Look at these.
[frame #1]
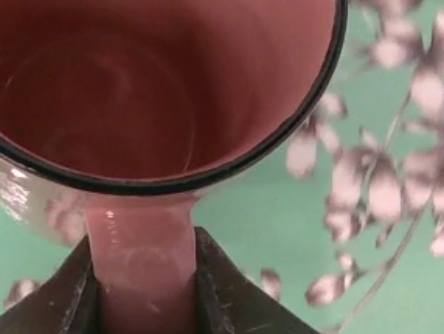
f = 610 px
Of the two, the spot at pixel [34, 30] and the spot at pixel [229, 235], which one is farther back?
Probably the spot at pixel [229, 235].
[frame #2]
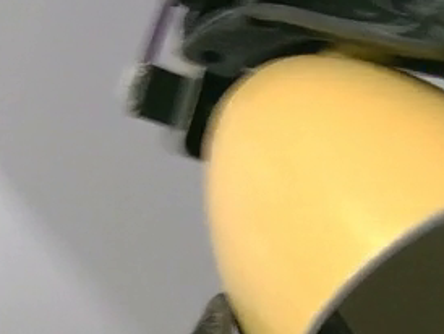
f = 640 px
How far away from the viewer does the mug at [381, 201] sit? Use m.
That's 0.109 metres.
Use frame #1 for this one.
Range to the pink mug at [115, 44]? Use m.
0.184 metres or so.
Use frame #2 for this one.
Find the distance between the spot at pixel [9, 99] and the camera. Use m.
It's 0.748 metres away.
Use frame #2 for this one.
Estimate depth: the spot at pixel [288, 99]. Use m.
0.151 metres or so.
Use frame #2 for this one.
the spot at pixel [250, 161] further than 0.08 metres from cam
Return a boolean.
True
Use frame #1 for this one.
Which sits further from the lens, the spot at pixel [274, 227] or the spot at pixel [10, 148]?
The spot at pixel [274, 227], it's more distant.
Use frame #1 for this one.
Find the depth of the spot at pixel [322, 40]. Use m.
I'd estimate 0.119 metres.
